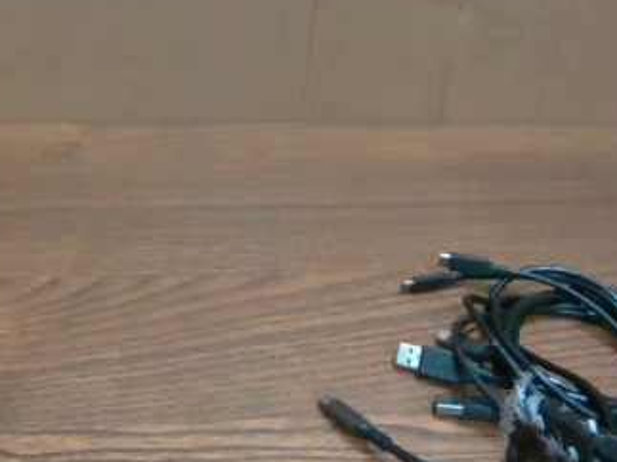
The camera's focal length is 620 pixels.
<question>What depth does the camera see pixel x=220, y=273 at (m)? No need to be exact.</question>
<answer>Roughly 0.41m.</answer>
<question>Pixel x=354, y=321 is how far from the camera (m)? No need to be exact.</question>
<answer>That's 0.38m.</answer>
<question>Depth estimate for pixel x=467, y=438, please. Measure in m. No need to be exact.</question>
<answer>About 0.32m from the camera.</answer>
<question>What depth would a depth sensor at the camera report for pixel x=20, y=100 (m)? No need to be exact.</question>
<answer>That's 0.56m.</answer>
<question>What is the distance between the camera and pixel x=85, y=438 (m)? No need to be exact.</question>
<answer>Its depth is about 0.29m.</answer>
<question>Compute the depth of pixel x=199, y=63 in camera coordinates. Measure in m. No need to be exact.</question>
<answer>The depth is 0.58m.</answer>
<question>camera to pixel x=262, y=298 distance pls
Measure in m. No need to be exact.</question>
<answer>Pixel x=262, y=298 sits about 0.39m away.</answer>
